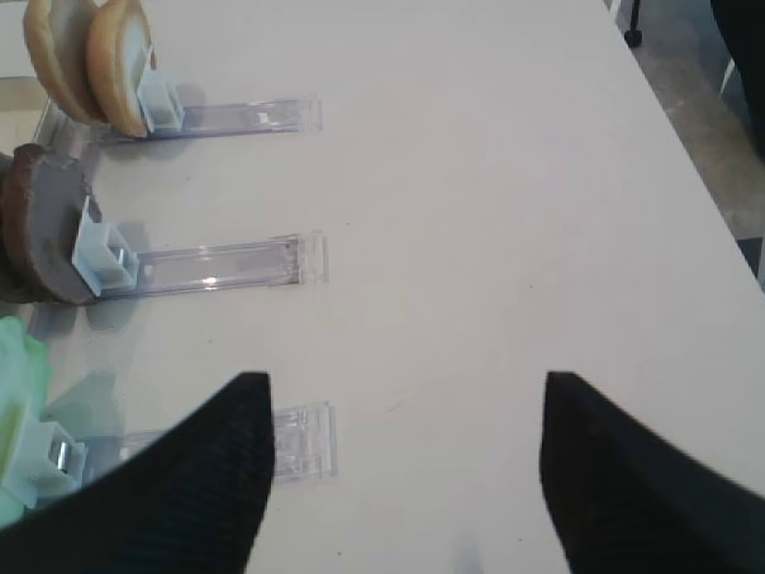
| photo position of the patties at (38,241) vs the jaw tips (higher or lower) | higher |
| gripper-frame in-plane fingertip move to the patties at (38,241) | left 188 mm / down 29 mm |
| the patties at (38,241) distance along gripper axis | 203 mm |
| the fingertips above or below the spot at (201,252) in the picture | below |
